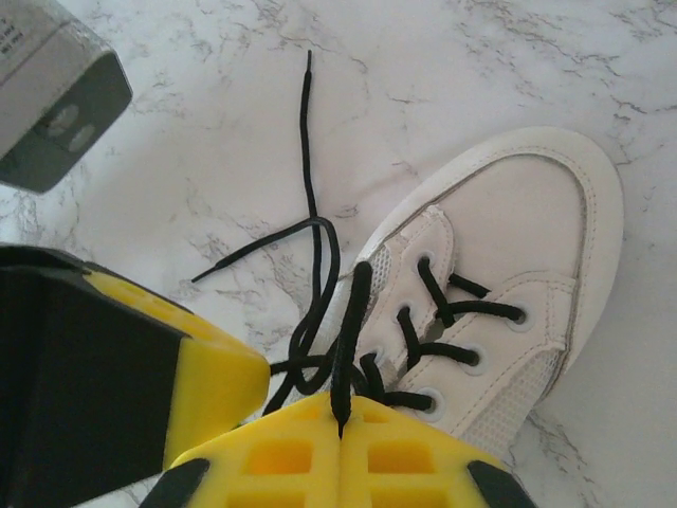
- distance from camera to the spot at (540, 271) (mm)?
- Approximately 126 millimeters
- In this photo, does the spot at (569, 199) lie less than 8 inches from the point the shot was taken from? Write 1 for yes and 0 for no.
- 1
